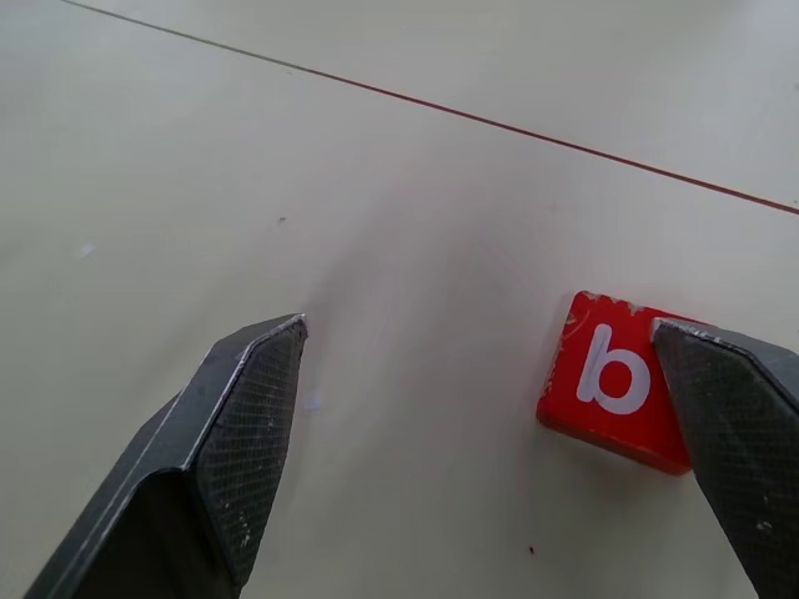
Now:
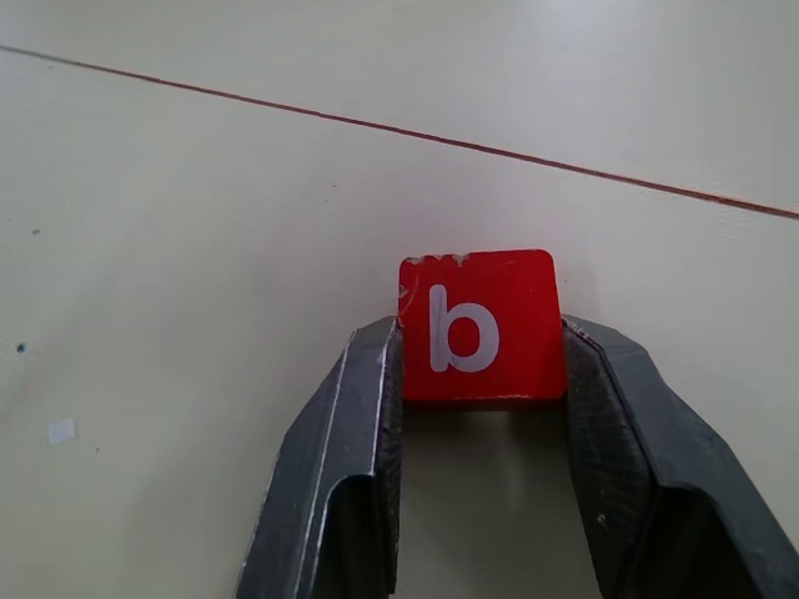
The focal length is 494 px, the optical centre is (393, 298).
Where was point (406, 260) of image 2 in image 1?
[582, 292]
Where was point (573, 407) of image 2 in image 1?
on the gripper
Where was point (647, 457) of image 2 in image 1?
on the gripper
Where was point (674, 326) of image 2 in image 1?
out of view
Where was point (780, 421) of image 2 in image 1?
out of view
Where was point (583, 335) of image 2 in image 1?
on the gripper
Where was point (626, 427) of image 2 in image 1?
on the gripper
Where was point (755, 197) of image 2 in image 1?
out of view
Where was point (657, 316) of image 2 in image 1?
out of view
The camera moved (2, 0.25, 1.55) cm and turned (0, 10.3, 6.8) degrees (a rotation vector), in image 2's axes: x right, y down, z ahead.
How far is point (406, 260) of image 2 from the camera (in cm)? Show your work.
Same point in image 1: (582, 292)
Lens distortion: small
Without the rotation = (582, 292) rotated by (0, -10.3, -6.8) degrees = (484, 276)
Parallax in x = 484 - 406 = 78 px
Pixels from centre = 484 - 393 = 91 px
Depth = (focal length * move right - pixels from centre * move ahead) / parallax = (494 * 2 - 91 * 1.55) / 78 = (988 - 141.05) / 78 = 846.95 / 78 = 10.9 cm
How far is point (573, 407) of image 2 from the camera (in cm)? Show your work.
Same point in image 1: it moves with the camera, so can't triangulate
Depth by eye ≈ 8.3 cm
